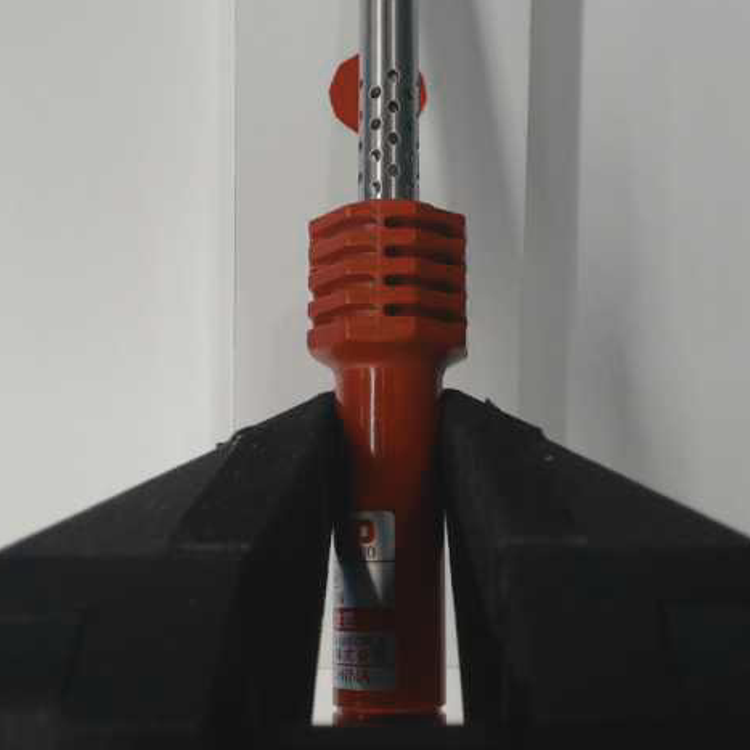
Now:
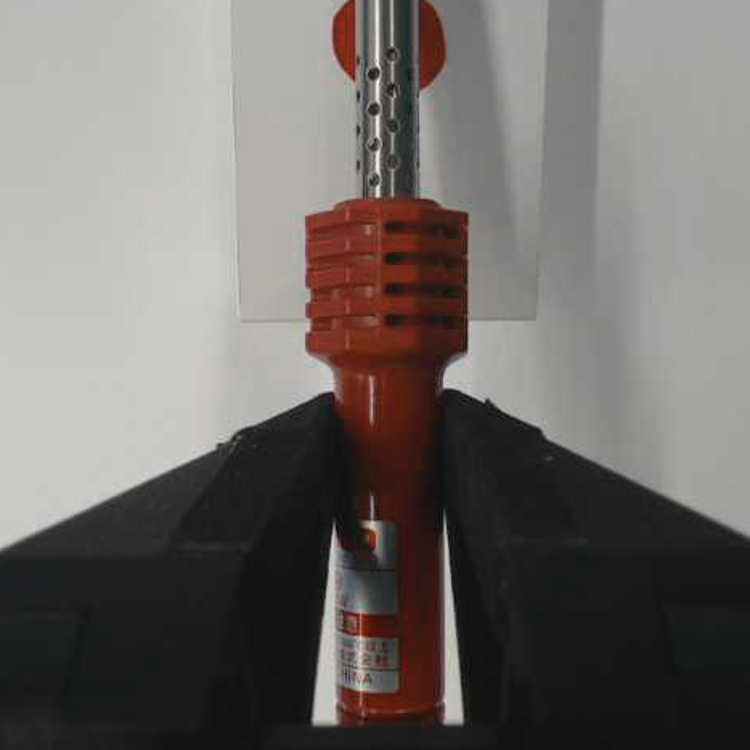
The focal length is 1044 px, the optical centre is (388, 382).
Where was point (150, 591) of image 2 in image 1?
on the gripper
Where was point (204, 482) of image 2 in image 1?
on the gripper
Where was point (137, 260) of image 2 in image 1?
hidden
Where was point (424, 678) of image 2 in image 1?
moved
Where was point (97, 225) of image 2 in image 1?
hidden
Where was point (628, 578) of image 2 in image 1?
on the gripper
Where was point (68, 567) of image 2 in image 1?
on the gripper
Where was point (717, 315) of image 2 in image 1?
hidden
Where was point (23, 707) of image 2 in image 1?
on the gripper
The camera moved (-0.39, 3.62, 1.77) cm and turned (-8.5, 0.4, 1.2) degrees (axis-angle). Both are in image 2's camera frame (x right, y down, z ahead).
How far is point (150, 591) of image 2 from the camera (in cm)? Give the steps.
Same point in image 1: it moves with the camera, so can't triangulate
Depth ≈ 7.8 cm
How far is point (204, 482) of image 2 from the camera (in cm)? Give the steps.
Same point in image 1: it moves with the camera, so can't triangulate
Depth ≈ 10.7 cm
